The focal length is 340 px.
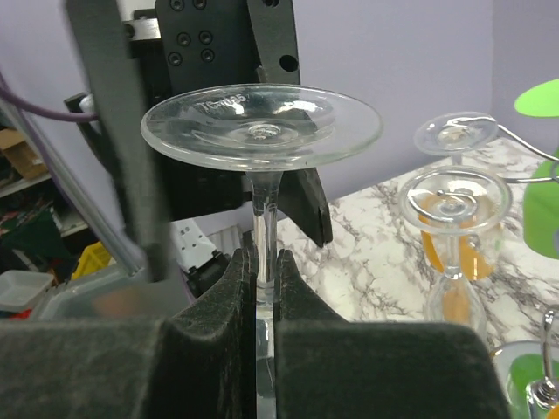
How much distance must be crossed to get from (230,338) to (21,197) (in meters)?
2.647

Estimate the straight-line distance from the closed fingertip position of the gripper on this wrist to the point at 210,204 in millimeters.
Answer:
45

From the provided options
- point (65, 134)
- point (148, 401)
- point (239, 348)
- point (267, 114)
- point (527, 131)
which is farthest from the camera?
point (527, 131)

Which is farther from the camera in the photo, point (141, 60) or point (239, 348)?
point (141, 60)

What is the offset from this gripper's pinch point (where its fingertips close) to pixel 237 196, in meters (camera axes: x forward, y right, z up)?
(0.026, -0.017, 0.027)

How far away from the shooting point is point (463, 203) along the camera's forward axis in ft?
0.744

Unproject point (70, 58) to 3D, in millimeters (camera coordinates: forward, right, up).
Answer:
(622, -390, 284)

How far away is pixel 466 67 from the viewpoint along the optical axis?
2.734ft

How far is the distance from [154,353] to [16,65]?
0.784 m

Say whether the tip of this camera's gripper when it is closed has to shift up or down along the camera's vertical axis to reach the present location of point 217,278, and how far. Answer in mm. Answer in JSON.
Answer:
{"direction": "down", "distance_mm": 94}

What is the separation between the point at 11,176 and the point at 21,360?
2577 mm

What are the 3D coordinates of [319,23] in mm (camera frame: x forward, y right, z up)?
(716, 78, 398)

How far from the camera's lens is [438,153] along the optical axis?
0.968 ft

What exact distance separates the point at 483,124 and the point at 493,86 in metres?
0.724

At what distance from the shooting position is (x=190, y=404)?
1.99 inches

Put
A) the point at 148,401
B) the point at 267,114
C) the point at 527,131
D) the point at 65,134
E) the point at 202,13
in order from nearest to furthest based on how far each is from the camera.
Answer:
the point at 148,401 < the point at 267,114 < the point at 202,13 < the point at 65,134 < the point at 527,131

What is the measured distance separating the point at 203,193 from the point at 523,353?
48.6 centimetres

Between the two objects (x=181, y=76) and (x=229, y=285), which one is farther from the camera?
(x=181, y=76)

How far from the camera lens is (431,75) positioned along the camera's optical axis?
824 millimetres

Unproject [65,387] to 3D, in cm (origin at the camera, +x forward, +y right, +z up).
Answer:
(2.9, -1.9, -1.5)

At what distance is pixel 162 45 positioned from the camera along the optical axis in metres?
0.157

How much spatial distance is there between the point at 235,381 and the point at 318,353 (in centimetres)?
5.0

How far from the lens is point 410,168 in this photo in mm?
936

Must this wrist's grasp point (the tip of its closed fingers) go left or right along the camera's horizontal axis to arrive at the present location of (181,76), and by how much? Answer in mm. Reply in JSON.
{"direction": "left", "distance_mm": 42}

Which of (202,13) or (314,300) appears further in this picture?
(202,13)

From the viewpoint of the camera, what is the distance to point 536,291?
20.27 inches

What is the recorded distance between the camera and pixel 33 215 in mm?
2035
